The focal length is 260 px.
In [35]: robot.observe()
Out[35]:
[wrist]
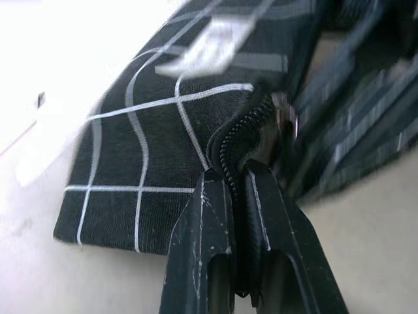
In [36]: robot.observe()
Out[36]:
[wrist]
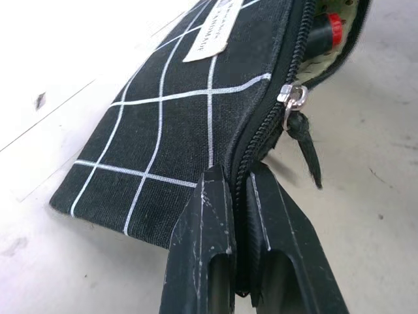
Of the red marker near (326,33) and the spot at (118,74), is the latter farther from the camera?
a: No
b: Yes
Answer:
b
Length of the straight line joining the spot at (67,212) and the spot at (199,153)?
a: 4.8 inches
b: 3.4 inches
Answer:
b
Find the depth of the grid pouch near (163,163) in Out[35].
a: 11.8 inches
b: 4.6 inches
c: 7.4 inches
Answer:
b
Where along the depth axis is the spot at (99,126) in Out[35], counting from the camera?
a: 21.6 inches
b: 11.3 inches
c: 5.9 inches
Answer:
c
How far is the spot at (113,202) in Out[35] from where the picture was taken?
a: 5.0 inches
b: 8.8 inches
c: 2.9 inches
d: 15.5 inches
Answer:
a
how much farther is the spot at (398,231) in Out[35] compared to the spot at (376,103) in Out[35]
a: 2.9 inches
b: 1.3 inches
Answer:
b
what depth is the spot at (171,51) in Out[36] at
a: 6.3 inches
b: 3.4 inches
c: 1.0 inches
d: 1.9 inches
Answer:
a
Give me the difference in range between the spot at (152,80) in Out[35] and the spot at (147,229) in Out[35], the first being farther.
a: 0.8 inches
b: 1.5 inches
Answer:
a
